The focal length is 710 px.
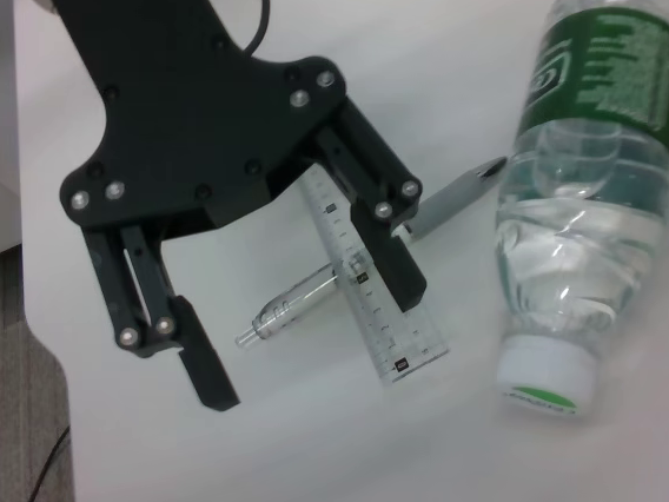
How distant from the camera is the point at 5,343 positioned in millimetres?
1454

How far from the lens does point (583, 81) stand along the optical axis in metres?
0.263

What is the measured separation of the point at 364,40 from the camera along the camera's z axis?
1.336 ft

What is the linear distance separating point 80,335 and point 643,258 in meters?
0.276

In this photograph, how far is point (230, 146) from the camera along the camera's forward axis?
0.189 meters

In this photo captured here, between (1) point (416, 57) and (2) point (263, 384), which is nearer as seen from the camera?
(2) point (263, 384)

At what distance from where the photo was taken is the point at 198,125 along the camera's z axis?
18.9 centimetres

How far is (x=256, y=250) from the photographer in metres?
0.360

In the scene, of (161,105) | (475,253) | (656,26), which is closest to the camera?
(161,105)

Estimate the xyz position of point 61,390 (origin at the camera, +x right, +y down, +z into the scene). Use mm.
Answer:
(-506, 259, 1332)

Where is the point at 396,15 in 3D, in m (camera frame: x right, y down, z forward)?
(0.035, -0.133, 0.408)

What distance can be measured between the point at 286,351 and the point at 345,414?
0.043 m

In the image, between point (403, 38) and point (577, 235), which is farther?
point (403, 38)

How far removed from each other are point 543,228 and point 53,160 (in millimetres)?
334

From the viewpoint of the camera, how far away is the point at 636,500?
0.240m

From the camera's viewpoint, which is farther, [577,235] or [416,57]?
[416,57]

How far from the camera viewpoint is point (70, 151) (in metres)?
0.460

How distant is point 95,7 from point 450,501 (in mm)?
202

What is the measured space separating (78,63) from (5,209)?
815 mm

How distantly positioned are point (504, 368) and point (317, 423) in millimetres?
93

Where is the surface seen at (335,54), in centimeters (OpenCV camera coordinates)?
(0.0, -11.2, 41.1)

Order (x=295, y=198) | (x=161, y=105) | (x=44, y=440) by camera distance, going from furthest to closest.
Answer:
(x=44, y=440) → (x=295, y=198) → (x=161, y=105)

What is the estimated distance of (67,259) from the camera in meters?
0.410
